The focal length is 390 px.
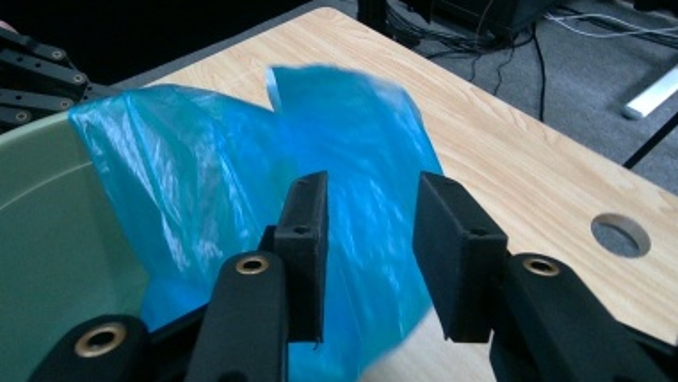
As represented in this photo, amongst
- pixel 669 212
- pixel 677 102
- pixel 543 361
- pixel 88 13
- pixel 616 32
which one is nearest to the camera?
pixel 543 361

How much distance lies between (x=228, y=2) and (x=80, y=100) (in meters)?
1.339

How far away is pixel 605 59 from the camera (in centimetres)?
153.6

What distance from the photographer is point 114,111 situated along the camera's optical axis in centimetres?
19.1

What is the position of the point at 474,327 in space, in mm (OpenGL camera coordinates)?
(28, -28, -80)

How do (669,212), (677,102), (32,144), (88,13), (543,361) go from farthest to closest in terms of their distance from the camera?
(677,102)
(88,13)
(669,212)
(32,144)
(543,361)

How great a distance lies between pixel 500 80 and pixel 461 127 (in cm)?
117.1

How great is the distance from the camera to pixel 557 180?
0.411m

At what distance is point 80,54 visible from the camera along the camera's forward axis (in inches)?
47.17

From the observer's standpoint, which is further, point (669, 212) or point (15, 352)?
point (669, 212)

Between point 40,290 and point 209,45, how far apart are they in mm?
1407

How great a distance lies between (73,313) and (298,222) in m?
0.258

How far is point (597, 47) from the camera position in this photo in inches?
62.73

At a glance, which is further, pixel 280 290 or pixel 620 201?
pixel 620 201

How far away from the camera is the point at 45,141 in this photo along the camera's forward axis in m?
0.216

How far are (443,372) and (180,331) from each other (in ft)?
0.933

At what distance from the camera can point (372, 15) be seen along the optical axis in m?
1.542

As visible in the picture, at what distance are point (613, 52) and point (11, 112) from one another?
1945 millimetres

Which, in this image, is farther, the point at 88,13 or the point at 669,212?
the point at 88,13

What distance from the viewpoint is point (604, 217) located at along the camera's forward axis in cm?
38.6

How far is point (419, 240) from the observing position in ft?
0.358

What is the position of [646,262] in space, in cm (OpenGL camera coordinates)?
(27.7, -6.4, -34.9)

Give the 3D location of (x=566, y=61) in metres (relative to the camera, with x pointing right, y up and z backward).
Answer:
(0.909, 0.519, -1.541)
